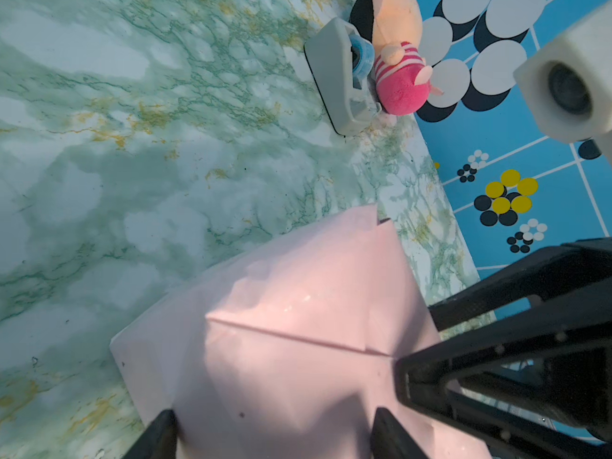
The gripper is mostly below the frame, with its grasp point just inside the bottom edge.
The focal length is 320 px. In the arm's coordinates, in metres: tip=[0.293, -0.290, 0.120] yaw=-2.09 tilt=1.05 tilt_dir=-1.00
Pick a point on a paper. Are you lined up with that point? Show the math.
Paper: at (290, 363)
Going straight down, the gripper lands at: (268, 426)
Error right in the image ≈ -0.010 m, ignoring height (the point only appears right of the landing spot because of the viewpoint)
Error up in the image ≈ 0.015 m
Image right, in the arm's axes = (cos(yaw), sin(yaw)) = (cos(-2.09), sin(-2.09)) = (-0.496, -0.868)
Image up, in the arm's axes = (-sin(yaw), cos(yaw)) = (0.868, -0.496)
Move = error right × image right + error up × image up = -0.010 × (-0.496, -0.868) + 0.015 × (0.868, -0.496) = (0.018, 0.001) m
New position = tip + move = (0.293, -0.290) + (0.018, 0.001) = (0.311, -0.289) m
Length of the move = √(0.018² + 0.001²) = 0.018 m
Lined up (within 0.02 m)? 0.018 < 0.02, so yes
